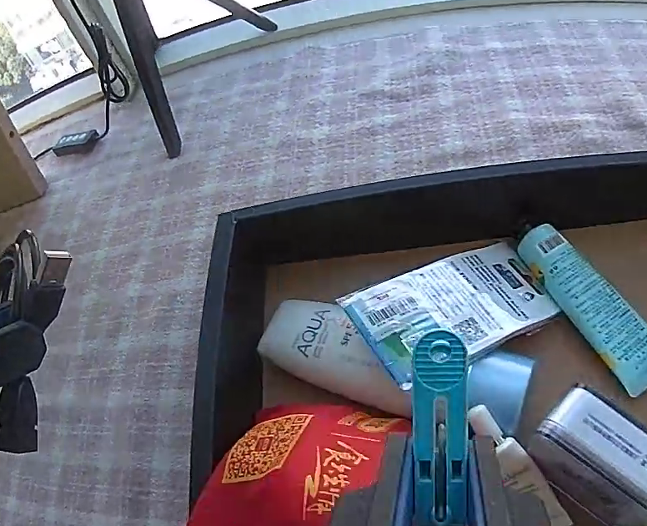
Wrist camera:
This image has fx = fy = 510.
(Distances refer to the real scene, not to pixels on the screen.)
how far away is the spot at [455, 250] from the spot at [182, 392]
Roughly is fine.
182 millimetres
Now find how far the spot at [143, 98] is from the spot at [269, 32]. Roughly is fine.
147 millimetres
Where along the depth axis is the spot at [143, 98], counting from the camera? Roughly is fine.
500 millimetres
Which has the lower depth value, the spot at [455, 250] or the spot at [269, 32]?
The spot at [455, 250]
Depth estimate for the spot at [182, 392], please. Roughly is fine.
295 millimetres
